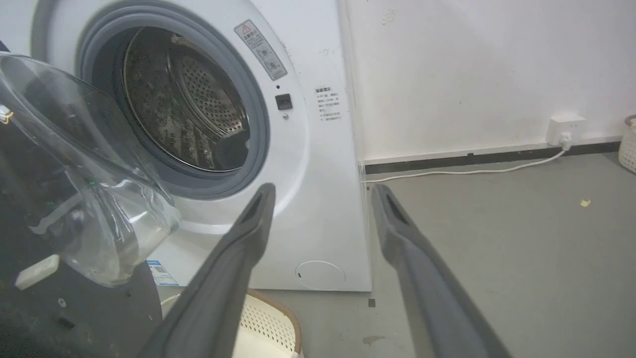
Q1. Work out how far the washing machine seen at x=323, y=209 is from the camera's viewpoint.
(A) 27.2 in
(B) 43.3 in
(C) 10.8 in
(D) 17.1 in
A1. D

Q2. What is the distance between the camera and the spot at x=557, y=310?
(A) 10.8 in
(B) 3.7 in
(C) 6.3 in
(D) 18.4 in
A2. D

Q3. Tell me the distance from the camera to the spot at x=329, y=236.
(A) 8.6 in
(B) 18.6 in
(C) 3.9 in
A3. B

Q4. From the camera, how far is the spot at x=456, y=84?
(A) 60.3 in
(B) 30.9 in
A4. B

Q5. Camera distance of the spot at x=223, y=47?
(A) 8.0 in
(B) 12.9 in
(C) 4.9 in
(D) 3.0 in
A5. B

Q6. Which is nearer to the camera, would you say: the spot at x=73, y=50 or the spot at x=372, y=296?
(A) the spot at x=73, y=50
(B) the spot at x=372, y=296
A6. A

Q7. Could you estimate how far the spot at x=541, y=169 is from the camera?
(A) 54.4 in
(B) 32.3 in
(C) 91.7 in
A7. B

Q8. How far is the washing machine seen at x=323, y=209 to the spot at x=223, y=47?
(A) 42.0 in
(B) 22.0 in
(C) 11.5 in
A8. C

